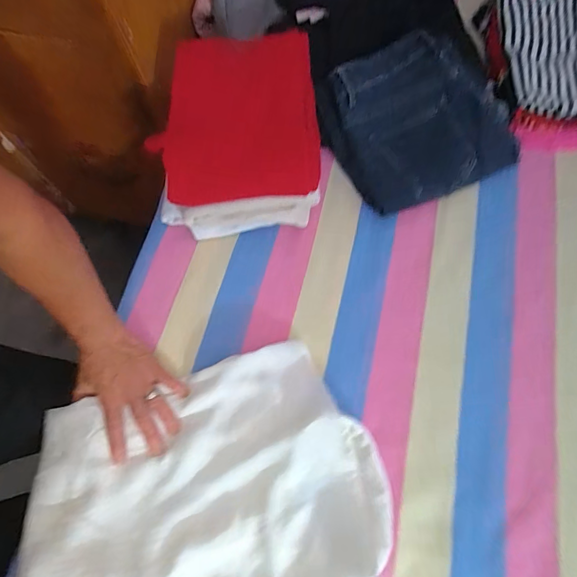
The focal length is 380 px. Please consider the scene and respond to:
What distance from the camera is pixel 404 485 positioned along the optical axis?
0.435 m

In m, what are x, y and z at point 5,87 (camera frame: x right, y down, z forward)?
(-0.501, -0.356, 0.673)

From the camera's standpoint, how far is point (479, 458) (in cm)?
44.0

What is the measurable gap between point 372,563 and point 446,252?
0.386 m

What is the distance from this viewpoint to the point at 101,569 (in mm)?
384

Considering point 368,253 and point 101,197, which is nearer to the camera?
point 368,253

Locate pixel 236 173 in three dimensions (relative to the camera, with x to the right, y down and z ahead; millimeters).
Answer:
(-73, -161, 531)

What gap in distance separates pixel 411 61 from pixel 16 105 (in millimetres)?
708

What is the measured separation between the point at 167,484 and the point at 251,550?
116 millimetres

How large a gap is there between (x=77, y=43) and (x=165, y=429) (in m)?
0.557

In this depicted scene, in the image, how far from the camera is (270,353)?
463 millimetres

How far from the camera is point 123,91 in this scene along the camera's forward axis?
0.622m

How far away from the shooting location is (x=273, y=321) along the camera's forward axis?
0.516 m

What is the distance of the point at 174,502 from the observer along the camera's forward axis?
1.377 ft

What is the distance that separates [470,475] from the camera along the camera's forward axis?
436 mm

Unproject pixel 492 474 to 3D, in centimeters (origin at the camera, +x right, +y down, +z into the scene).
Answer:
(23.0, 20.9, 42.7)

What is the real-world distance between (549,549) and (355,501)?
202 mm

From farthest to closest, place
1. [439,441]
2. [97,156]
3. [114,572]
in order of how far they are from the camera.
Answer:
[97,156]
[439,441]
[114,572]

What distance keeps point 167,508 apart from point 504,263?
520mm

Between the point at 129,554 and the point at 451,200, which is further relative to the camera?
the point at 451,200

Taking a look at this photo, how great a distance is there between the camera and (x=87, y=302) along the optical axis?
0.388 meters

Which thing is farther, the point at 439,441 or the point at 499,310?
the point at 499,310

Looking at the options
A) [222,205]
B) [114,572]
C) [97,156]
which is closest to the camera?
[114,572]
